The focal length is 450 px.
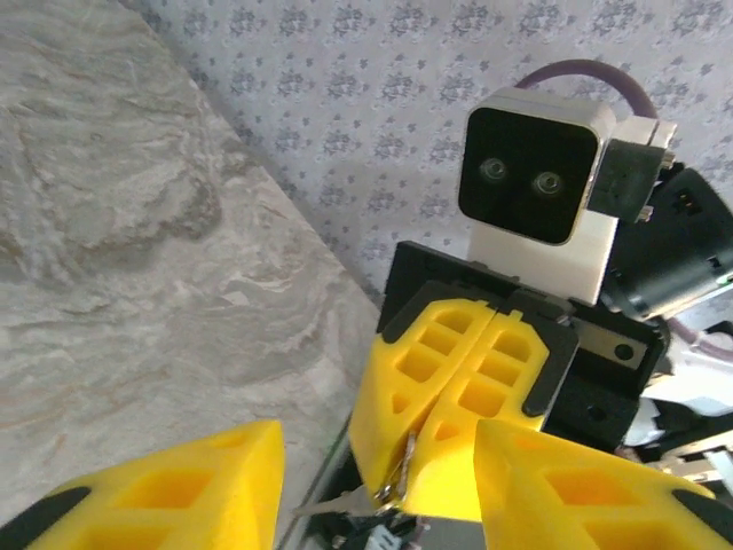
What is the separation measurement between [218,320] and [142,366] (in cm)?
10.2

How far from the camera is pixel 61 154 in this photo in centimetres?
44.8

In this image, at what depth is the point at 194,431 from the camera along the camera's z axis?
0.41 meters

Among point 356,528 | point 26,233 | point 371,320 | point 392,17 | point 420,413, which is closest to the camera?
point 420,413

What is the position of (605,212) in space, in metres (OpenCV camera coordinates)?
(0.084, -0.022, 0.155)

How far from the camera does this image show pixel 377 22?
0.60 meters

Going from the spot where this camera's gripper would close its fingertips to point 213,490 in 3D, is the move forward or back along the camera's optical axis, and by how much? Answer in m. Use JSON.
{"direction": "back", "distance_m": 0.029}

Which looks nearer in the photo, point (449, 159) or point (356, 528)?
point (356, 528)

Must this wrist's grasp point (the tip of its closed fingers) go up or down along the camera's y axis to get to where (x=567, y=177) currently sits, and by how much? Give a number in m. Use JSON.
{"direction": "up", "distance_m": 0.064}

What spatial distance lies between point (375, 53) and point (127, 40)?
1.110ft

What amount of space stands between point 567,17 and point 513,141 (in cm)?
50.3

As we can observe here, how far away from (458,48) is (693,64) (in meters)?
0.27

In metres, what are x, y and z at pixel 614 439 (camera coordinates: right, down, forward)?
(0.083, 0.055, 0.148)

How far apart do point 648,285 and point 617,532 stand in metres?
0.16

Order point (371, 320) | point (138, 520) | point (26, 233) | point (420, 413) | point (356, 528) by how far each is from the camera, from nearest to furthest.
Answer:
point (138, 520), point (420, 413), point (26, 233), point (356, 528), point (371, 320)

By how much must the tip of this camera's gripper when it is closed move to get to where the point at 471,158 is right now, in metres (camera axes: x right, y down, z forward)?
(0.032, -0.072, 0.050)

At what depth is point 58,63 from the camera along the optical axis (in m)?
0.50

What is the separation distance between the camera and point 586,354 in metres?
0.16

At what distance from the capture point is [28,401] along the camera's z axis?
1.070 ft

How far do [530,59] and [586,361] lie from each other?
511 mm

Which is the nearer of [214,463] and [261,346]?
[214,463]

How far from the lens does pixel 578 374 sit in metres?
0.16

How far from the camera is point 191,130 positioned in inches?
24.23

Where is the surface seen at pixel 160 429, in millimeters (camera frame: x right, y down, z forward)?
(-176, 133, 387)

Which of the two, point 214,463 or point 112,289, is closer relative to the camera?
point 214,463

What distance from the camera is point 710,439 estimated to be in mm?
372

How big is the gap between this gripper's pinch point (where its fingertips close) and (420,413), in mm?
28
